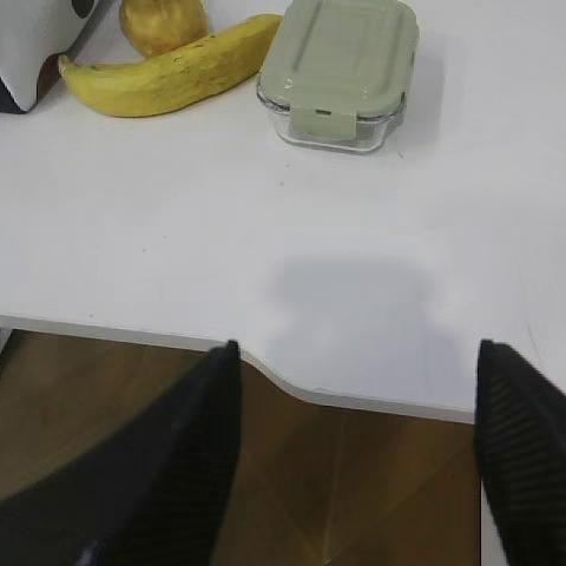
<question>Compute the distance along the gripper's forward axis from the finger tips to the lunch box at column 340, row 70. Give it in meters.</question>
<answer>0.322</answer>
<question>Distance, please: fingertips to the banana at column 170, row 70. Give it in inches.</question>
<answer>15.1</answer>
